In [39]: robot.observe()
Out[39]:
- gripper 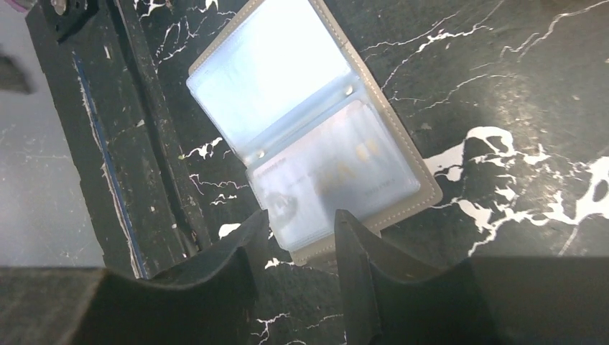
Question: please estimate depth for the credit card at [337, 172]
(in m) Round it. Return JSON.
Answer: {"answer_m": 0.18}

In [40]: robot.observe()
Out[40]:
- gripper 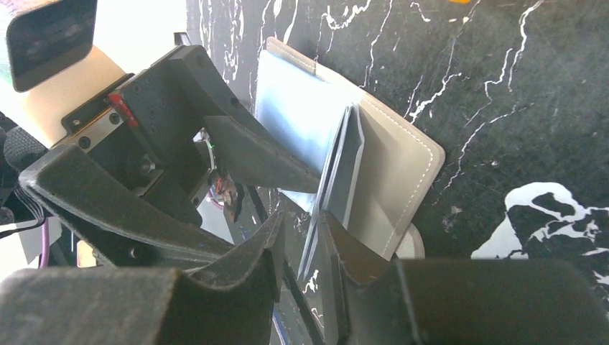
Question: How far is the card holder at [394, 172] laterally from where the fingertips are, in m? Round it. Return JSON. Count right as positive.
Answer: {"right_m": 0.05}

